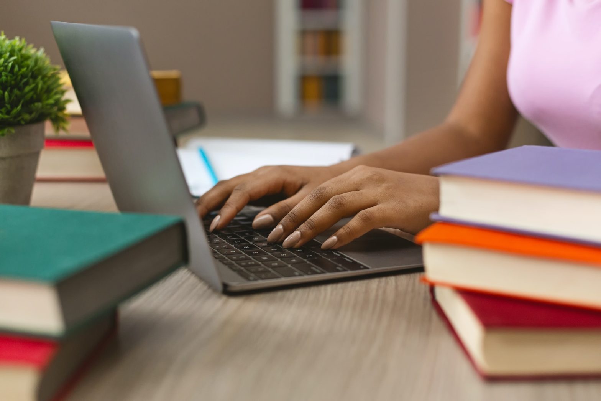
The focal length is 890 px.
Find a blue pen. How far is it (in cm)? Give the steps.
Location: (208, 165)
Endpoints: (199, 147), (216, 183)
Apparent size = √((216 - 199)² + (183 - 147)²) = 40 px
Physical size ≈ 5.0 cm
Depth = focal length × physical size / apparent size = 890 × 5.0 / 40 = 111.2 cm
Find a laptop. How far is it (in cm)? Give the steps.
Location: (166, 184)
Endpoints: (51, 25), (328, 280)
Apparent size = √((328 - 51)² + (280 - 25)²) = 377 px
Physical size ≈ 31.2 cm
Depth = focal length × physical size / apparent size = 890 × 31.2 / 377 = 73.7 cm
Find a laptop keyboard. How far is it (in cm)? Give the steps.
Location: (269, 254)
Endpoints: (208, 239), (368, 268)
Apparent size = √((368 - 208)² + (268 - 239)²) = 163 px
Physical size ≈ 13.9 cm
Depth = focal length × physical size / apparent size = 890 × 13.9 / 163 = 75.9 cm
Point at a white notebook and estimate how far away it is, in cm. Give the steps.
Location: (253, 156)
Endpoints: (181, 164), (354, 147)
Apparent size = √((354 - 181)² + (164 - 147)²) = 174 px
Physical size ≈ 23.3 cm
Depth = focal length × physical size / apparent size = 890 × 23.3 / 174 = 119.2 cm
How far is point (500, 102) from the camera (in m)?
1.17
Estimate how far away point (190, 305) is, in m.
0.70
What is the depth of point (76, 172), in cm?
114.7
